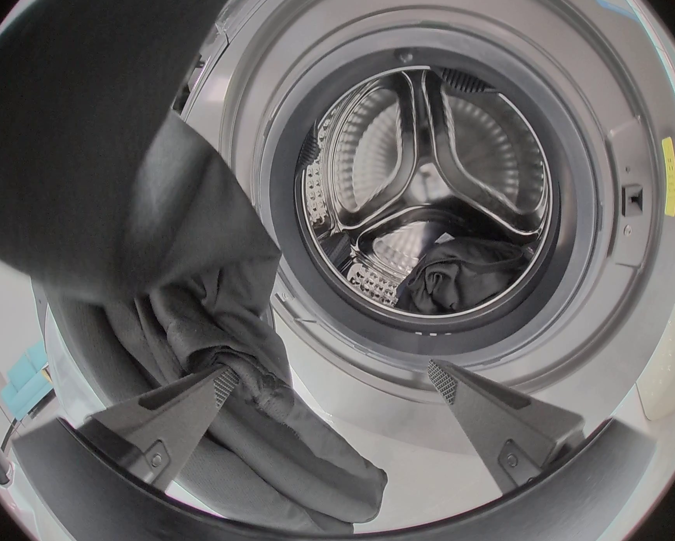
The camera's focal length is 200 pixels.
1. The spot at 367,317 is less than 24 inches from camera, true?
yes
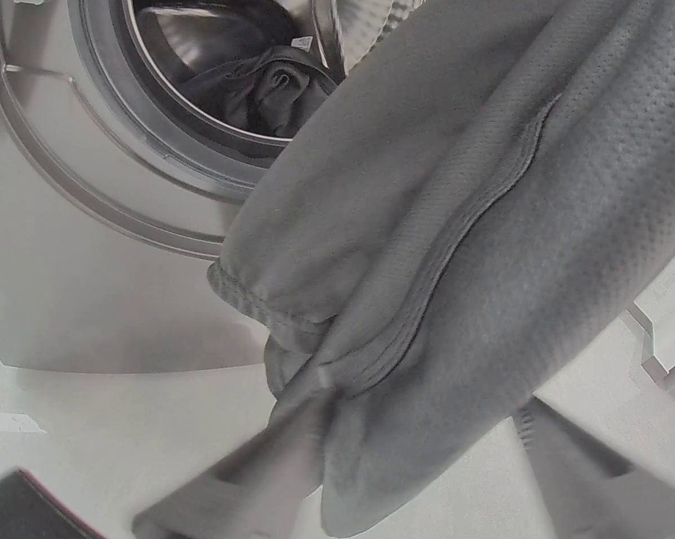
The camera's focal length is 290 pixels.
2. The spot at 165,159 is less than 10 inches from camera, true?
yes
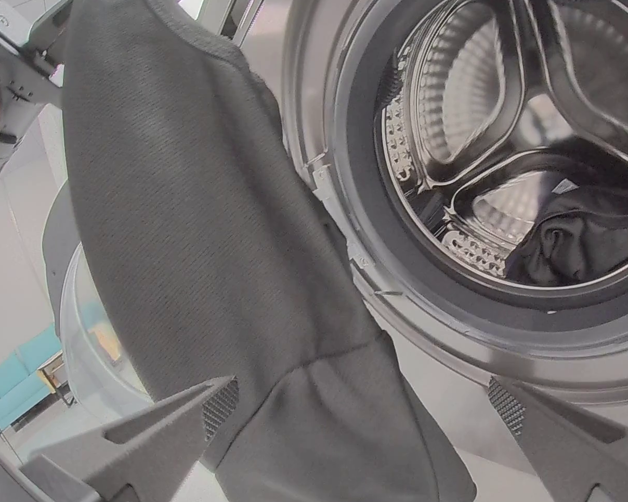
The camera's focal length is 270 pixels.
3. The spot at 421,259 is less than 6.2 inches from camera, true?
no
